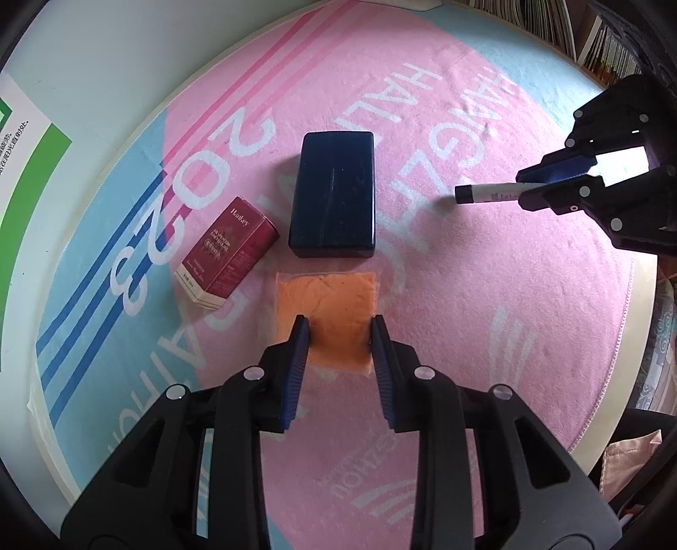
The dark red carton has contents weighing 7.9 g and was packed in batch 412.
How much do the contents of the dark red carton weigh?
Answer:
The contents of the dark red carton weigh 7.9 g.
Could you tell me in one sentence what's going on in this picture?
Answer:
Black gripper fingers reach toward an orange packet on a pink and blue printed cloth, with a dark blue box and a dark red carton nearby and a second gripper holding a marker-like pen at the right.
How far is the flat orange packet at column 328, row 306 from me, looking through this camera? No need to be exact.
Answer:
12 centimetres
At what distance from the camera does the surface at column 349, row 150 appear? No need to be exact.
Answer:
16 centimetres
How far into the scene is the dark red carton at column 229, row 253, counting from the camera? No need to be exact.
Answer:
14 centimetres
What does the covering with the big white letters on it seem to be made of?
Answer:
It seems to be made of fabric.
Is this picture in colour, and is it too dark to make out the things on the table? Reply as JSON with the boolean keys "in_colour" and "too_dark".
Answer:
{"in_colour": true, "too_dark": false}
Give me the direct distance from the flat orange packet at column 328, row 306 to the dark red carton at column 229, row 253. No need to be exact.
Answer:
7 centimetres
